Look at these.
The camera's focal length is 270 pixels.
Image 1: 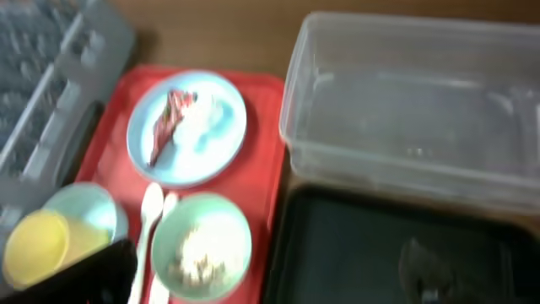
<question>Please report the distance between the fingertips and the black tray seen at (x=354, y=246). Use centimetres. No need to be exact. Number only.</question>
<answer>27</answer>
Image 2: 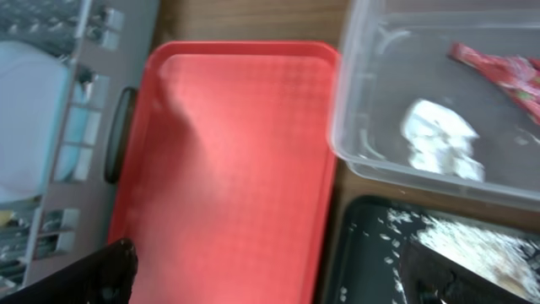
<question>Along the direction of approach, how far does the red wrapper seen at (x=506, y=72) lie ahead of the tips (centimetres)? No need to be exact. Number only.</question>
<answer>20</answer>
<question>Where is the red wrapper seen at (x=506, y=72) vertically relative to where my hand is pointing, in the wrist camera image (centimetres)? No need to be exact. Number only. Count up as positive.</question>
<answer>3</answer>
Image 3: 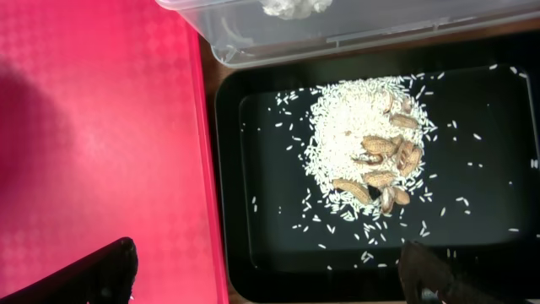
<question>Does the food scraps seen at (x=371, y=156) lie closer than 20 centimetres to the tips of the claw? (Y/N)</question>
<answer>Y.</answer>
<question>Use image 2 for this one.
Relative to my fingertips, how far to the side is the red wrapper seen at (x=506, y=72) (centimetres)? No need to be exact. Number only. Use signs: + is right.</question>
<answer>23</answer>
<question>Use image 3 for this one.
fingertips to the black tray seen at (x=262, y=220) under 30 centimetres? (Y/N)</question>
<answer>Y.</answer>
